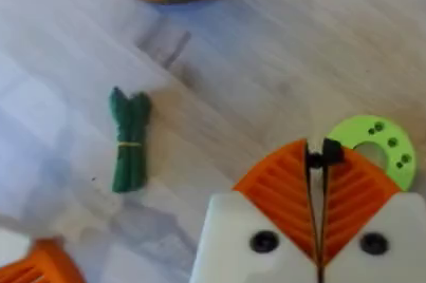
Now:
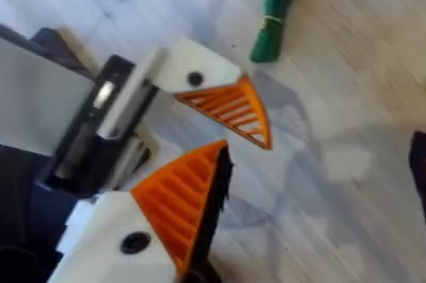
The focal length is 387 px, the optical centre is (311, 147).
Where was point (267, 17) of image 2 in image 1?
[121, 144]
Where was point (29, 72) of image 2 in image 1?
out of view
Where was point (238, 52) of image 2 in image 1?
[99, 185]
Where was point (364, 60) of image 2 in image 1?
[240, 168]
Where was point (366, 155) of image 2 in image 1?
hidden
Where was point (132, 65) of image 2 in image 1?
out of view
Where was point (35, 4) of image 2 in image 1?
out of view
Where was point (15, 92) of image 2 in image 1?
out of view
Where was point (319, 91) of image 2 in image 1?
[197, 212]
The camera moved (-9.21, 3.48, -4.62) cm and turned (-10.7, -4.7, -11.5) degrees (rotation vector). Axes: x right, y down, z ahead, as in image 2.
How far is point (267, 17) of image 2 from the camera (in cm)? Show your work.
In image 1: (121, 144)
Lens distortion: small
With the camera's turn undone = (121, 144) rotated by (10.7, 4.7, 11.5) degrees = (166, 38)
Parallax in x = 166 - 267 = -101 px
Pixels from centre = 166 - 311 = -145 px
Depth = (focal length * move right - pixels from centre * move ahead) / parallax = (387 * (-9.21) - (-145) * (-4.62)) / (-101) = (-3564.27 - 669.9) / (-101) = -4234.17 / (-101) = 41.9 cm
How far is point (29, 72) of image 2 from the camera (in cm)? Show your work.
In image 1: out of view, so can't triangulate
Estimated depth ≈ 22.2 cm
